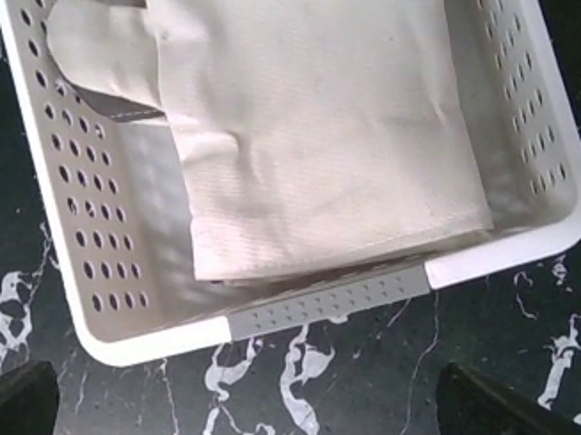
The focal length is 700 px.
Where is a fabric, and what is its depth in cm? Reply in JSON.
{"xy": [290, 29], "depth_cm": 30.5}
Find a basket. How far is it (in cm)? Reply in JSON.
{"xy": [112, 192], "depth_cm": 35.0}
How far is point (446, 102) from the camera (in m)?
0.283
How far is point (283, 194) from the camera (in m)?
0.304
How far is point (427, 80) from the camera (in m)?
0.283
